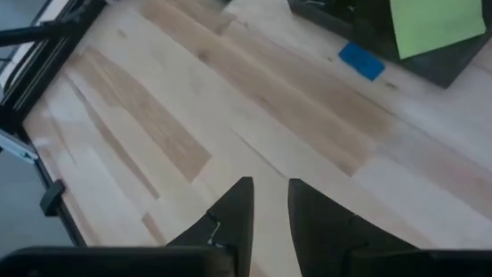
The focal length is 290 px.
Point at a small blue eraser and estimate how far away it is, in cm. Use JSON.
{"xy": [363, 61], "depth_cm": 32.3}
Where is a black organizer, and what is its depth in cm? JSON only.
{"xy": [443, 69], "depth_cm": 28.2}
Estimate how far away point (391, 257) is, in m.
0.044
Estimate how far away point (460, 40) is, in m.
0.281
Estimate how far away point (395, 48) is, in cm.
30.2
